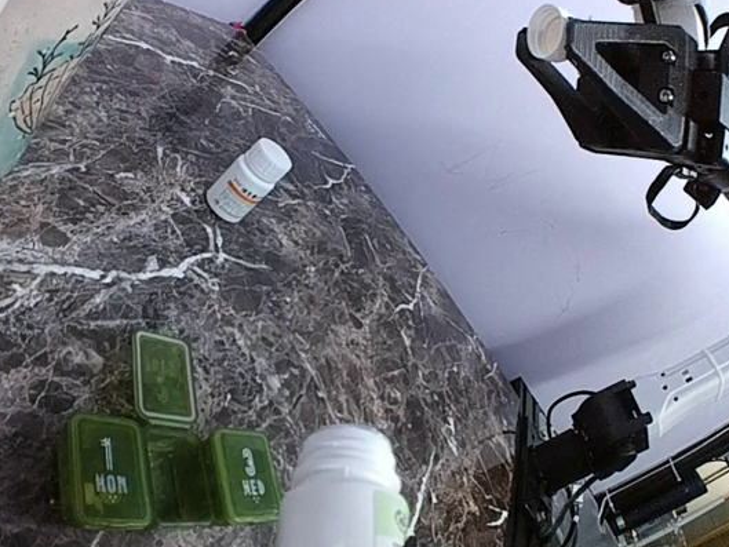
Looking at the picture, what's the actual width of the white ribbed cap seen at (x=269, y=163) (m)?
~0.028 meters

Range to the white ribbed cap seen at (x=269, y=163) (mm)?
~295 millimeters

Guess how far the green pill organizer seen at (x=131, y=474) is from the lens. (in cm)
~14.7 centimeters

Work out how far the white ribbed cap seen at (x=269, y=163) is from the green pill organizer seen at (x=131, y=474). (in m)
~0.216 meters

